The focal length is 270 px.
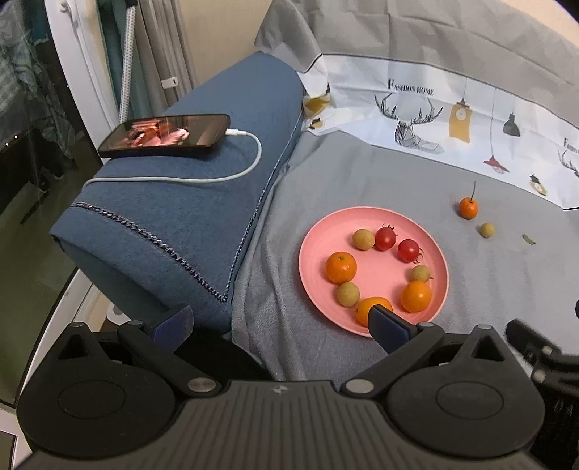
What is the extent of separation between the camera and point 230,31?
72.7cm

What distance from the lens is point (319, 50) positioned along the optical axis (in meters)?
0.52

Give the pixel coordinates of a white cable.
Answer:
(203,180)

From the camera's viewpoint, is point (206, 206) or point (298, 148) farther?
point (298, 148)

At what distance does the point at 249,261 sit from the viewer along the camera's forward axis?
1.108 ft

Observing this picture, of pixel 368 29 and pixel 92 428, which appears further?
pixel 368 29

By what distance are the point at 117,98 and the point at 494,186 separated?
3.573 feet

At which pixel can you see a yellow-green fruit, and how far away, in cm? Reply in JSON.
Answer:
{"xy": [487, 230], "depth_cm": 36.2}

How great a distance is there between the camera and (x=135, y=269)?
7.67 inches

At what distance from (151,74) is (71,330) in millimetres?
837

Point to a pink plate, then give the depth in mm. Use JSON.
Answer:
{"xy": [315, 253], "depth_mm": 353}

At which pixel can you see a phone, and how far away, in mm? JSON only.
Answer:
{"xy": [165, 136], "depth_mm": 273}

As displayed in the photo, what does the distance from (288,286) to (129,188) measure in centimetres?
21.0

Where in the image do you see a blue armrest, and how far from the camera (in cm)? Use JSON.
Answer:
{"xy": [203, 203], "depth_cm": 25.7}

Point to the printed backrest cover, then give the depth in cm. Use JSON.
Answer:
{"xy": [452, 119], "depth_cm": 55.0}

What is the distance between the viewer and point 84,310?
0.81 m

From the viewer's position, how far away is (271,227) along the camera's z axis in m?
0.36

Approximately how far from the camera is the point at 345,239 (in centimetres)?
37.2

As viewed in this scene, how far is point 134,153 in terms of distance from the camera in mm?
262

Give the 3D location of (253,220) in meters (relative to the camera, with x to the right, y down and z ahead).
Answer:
(-0.041, -0.029, 0.373)

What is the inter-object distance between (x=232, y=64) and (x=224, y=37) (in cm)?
11.5

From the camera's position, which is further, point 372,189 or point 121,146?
point 372,189

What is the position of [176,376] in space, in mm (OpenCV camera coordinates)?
(-29, 37, 62)
